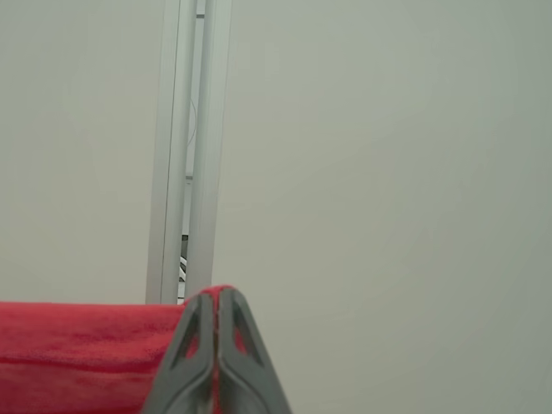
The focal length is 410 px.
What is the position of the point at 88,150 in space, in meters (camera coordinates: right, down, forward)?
(-0.223, -0.069, 0.479)

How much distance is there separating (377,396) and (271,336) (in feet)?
0.43

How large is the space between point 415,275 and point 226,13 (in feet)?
1.14

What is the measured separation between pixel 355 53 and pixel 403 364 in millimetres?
337

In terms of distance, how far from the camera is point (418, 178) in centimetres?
46.6

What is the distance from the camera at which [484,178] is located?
46.0cm

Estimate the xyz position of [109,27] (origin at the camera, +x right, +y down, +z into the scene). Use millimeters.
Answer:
(-194, -209, 486)

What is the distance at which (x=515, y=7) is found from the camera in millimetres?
476

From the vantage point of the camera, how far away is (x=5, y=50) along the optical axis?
0.49 metres

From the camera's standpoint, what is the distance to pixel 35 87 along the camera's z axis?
1.593 feet

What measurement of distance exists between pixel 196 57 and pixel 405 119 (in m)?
0.24

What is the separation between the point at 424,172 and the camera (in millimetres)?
466

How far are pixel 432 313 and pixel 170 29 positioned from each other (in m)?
0.42

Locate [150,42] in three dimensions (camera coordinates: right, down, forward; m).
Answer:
(-0.144, -0.186, 0.483)

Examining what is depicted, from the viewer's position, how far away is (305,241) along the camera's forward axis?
0.47 meters

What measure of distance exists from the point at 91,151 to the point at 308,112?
256 mm

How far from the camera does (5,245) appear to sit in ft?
1.55

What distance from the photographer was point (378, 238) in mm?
465
